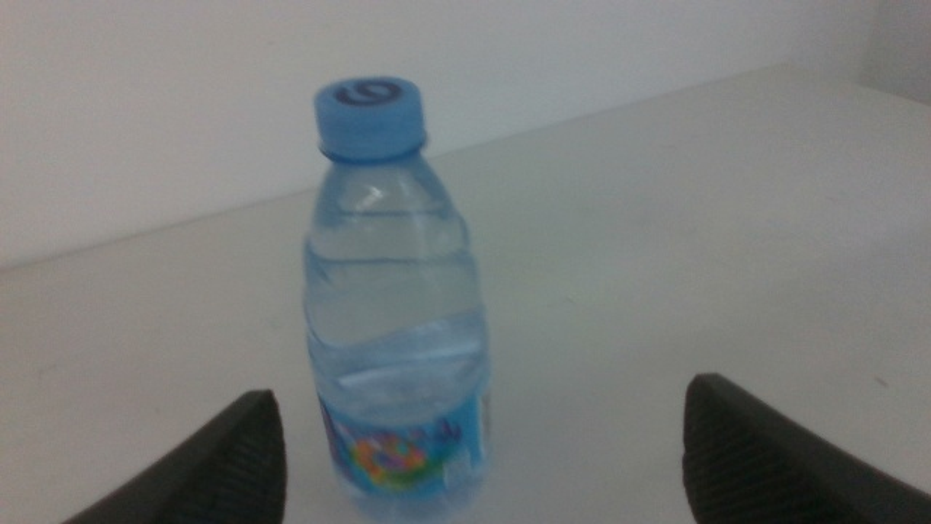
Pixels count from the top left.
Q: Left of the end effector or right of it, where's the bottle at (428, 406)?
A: left
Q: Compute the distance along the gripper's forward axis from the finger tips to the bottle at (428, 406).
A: 10.0 centimetres
